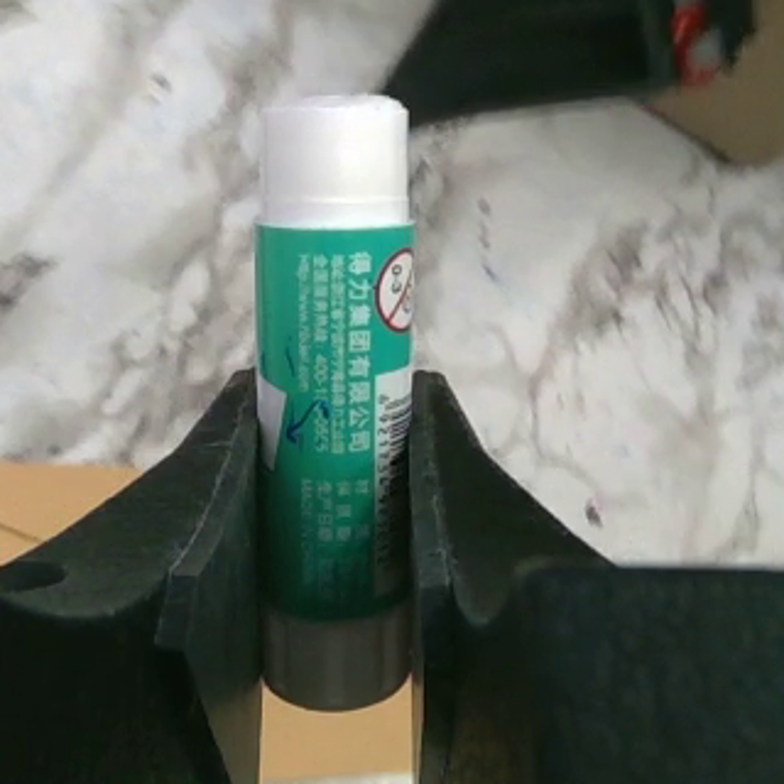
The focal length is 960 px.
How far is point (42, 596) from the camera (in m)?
0.033
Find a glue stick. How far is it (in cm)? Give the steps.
Pixel: (327, 336)
Opposite edges: (258, 403), (410, 403)
Size in pixels = 410 - 258 = 152 px
True size ≈ 1.8 cm
Depth = focal length · true size / size in pixels = 960 · 1.8 / 152 = 11.4 cm
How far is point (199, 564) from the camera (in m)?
0.077
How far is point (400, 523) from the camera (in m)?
0.088
